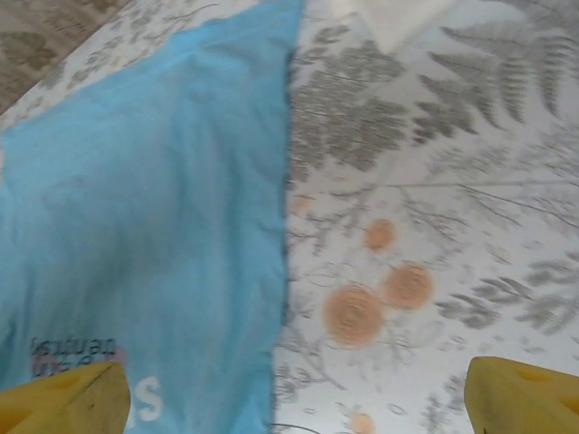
Prompt: Could you estimate how far the spot at pixel <359, 430> is from the camera?
A. 0.818m
B. 0.242m
C. 0.445m
D. 1.503m
Response: B

Prompt: Note to self: check how much farther the spot at pixel <372, 76> is from the camera than the spot at pixel <557, 148>.
A. 0.074m
B. 0.044m
Response: A

Prompt: What depth would a depth sensor at the camera report for the spot at pixel <207, 93>?
A. 0.235m
B. 0.384m
Response: B

Prompt: The spot at pixel <110, 190> — depth?
A. 0.216m
B. 0.422m
Response: B

Prompt: Which one is farther, camera-wise: the spot at pixel <329, 65> or the spot at pixel <140, 194>?
A. the spot at pixel <329, 65>
B. the spot at pixel <140, 194>
Response: B

